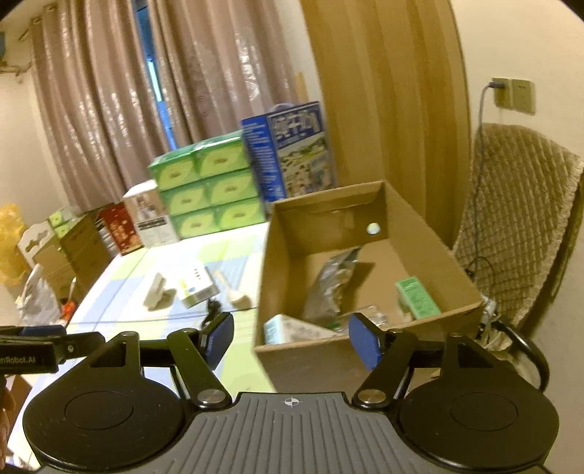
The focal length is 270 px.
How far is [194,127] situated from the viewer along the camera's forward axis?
1.423 m

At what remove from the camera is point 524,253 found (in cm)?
50.5

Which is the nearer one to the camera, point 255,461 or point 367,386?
point 255,461

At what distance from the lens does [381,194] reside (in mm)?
481

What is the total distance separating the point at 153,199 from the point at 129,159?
1.125 m

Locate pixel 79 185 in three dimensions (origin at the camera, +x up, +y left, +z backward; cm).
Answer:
(50.3, 159.4, -157.2)

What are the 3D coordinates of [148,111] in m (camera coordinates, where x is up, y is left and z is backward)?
(0.857, 0.865, -1.352)

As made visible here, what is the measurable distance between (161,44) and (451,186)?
1674mm

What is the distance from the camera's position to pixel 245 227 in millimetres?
732

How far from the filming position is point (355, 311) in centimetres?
38.5

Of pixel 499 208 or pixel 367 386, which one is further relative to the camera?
pixel 499 208

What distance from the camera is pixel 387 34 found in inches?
22.38

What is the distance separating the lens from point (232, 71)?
128.1 cm

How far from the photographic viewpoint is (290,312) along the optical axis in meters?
0.422

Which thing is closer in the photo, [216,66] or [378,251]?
[378,251]

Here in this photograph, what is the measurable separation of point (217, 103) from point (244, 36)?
0.435 meters

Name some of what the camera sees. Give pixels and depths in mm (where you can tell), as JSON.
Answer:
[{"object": "silver foil pouch", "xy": [330, 288], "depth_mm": 367}, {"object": "green carton", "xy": [418, 301], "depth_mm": 312}, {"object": "quilted chair cover", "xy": [515, 219], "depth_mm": 536}, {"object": "pale box", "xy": [292, 330]}]

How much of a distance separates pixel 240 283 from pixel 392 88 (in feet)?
2.250
